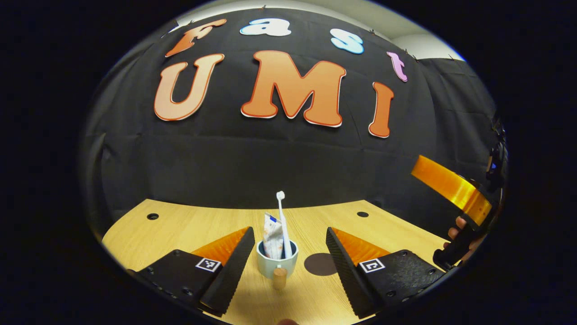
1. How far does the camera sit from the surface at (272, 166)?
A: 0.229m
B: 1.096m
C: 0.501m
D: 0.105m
C
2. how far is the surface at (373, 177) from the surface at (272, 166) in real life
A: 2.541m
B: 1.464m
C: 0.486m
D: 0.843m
C
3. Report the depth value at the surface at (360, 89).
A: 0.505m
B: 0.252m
A
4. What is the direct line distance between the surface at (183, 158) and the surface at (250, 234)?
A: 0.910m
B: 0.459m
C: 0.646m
B
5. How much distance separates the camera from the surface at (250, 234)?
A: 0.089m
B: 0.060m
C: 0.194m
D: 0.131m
D
